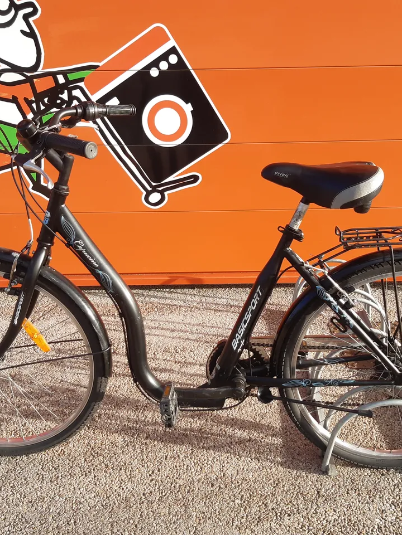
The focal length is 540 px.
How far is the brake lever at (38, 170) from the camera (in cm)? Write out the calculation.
Edge pixels: (23, 163), (53, 187)
Real span ~ 7.3 cm
Apparent span = sqrt((53 - 23)**2 + (187 - 163)**2) = 38 px
Depth = focal length * real span / apparent span = 540 * 7.3 / 38 = 103.7 cm
